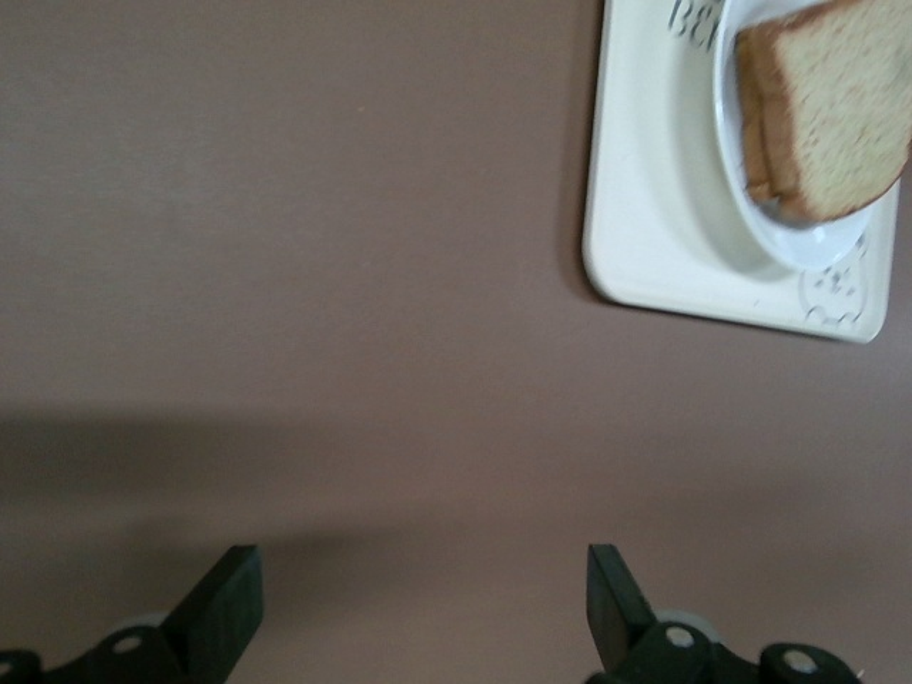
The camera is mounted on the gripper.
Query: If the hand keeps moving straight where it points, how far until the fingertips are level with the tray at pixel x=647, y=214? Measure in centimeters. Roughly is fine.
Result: Approximately 19 cm.
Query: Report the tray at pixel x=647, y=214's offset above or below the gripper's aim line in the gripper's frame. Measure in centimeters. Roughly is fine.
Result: Move 13 cm up.
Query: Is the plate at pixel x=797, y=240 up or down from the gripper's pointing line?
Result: The gripper should go up.
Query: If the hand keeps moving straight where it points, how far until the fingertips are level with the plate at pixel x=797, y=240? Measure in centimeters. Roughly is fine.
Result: Approximately 27 cm.
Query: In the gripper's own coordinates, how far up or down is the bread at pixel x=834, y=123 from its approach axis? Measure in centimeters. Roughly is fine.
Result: Move the gripper 19 cm up.
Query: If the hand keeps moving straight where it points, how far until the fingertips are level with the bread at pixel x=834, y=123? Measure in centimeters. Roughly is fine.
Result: Approximately 22 cm.
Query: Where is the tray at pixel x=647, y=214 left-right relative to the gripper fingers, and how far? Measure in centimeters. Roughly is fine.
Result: Just about 13 cm to the right.
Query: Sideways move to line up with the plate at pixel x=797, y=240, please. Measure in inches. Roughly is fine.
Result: Close to 11 in to the right.
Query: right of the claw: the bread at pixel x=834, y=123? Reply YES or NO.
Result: YES
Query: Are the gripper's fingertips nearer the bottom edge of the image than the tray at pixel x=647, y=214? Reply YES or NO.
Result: YES.
